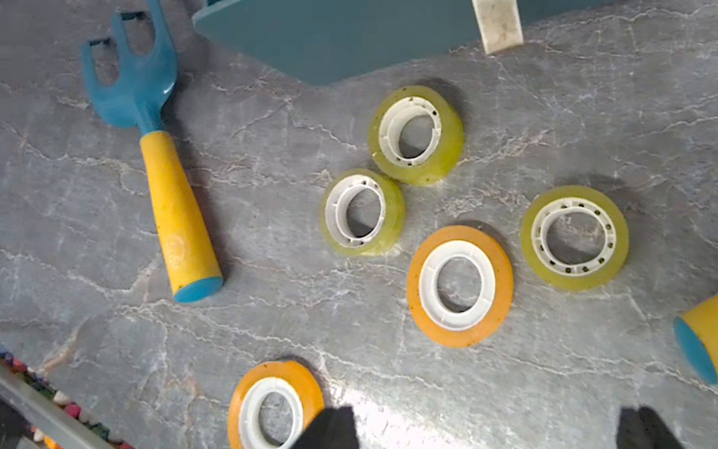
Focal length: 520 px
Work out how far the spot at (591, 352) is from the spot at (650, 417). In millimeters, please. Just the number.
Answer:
155
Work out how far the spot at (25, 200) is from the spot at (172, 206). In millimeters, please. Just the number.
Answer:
158
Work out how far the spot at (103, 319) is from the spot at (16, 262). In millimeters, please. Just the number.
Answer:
93
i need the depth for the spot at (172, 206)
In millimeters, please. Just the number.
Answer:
332
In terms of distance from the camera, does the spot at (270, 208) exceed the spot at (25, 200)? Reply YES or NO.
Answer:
NO
